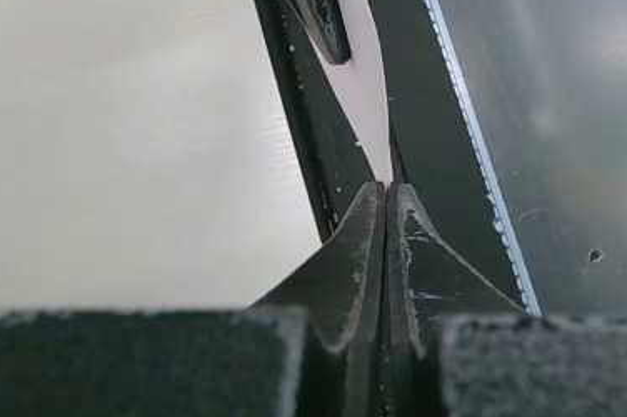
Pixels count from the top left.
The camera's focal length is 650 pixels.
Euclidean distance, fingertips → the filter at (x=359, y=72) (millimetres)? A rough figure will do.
50
